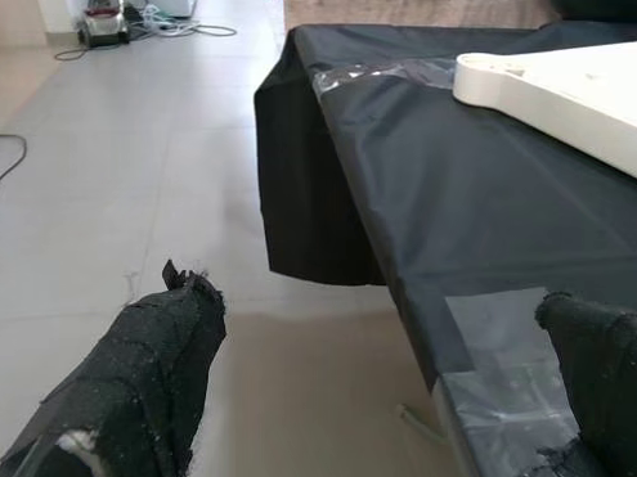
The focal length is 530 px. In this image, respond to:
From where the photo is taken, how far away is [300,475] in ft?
2.725

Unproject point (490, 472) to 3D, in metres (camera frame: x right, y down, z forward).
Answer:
(0.056, 0.076, 0.165)

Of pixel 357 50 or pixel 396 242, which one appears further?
pixel 357 50

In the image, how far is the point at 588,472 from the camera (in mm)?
81

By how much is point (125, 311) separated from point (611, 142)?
37.2cm

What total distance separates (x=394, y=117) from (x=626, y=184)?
176 mm

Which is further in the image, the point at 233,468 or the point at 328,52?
the point at 233,468

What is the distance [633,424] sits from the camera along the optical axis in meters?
0.072

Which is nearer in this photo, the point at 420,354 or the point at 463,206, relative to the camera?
the point at 420,354

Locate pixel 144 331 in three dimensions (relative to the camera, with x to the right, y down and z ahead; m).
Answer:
(-0.026, 0.014, 0.080)

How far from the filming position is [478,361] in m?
0.206

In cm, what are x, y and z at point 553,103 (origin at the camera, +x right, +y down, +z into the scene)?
(18.5, -10.6, 39.9)

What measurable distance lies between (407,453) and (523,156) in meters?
0.639

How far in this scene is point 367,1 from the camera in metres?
0.928

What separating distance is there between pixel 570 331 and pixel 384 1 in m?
0.950

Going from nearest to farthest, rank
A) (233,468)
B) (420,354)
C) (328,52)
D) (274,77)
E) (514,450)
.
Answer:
(514,450), (420,354), (328,52), (274,77), (233,468)

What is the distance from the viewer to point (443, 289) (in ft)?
0.800

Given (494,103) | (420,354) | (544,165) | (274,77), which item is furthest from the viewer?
(274,77)

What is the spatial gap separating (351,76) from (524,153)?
193mm

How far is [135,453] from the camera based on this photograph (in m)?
0.069

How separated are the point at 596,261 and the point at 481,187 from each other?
0.289 feet

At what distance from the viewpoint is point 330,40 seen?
0.610 metres

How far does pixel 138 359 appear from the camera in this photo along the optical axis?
7.4 cm
